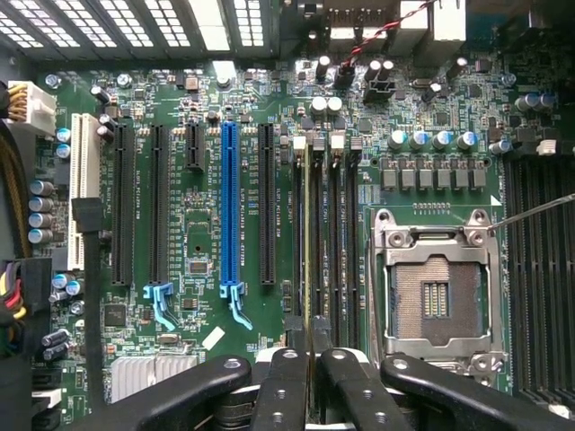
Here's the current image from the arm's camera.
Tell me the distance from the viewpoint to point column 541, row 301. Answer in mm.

205

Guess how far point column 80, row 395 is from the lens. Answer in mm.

201

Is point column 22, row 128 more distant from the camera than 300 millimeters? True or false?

false

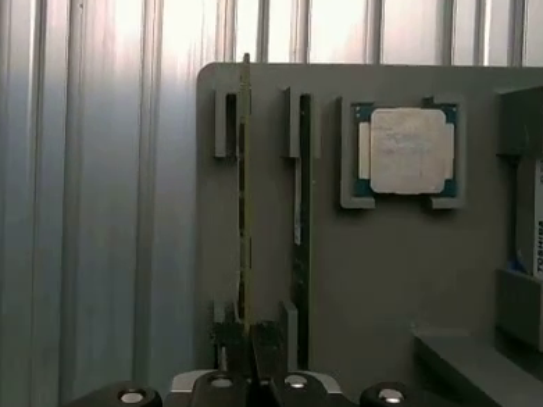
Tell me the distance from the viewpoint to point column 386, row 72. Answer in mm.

294

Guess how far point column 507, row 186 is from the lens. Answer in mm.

306

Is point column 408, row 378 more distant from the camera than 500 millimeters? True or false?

false

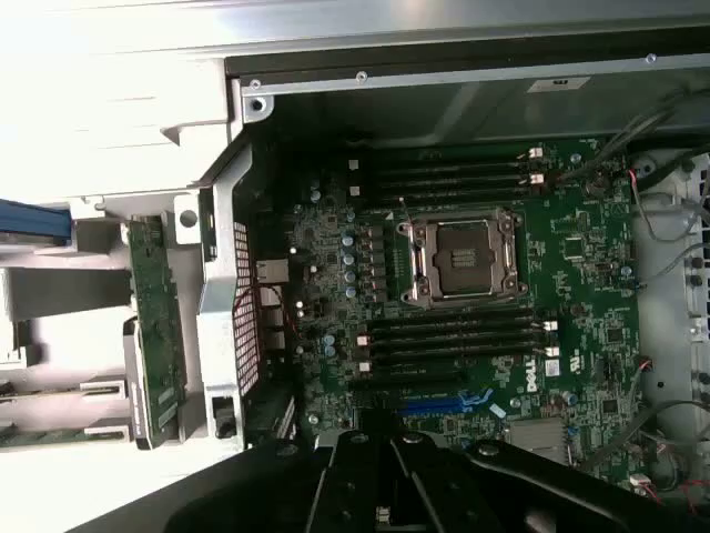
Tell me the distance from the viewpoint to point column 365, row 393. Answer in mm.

353

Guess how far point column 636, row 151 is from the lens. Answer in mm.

363

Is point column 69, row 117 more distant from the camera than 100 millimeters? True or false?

true

